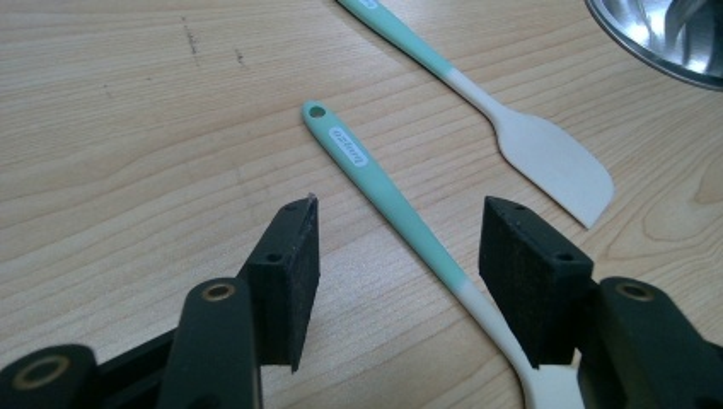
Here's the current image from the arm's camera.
Q1. Estimate the real-world distance between the surface at (154, 302) and the teal-handled brush @ (387, 200). In millimetres, please.
A1. 98 millimetres

Q2. Can you tell how far the teal-handled brush @ (387, 200) is from the camera, in millimetres?
A2. 160 millimetres

Q3. If you measured straight from the surface at (706, 50) to the surface at (682, 285) with a ruler, what would you get, in millimetres?
A3. 179 millimetres

Q4. Along the viewing direction, how far away is the surface at (179, 220), in millimetres?
A4. 149 millimetres

Q5. Can you tell how far the surface at (161, 16) is from the camera, in millimetres?
A5. 200 millimetres

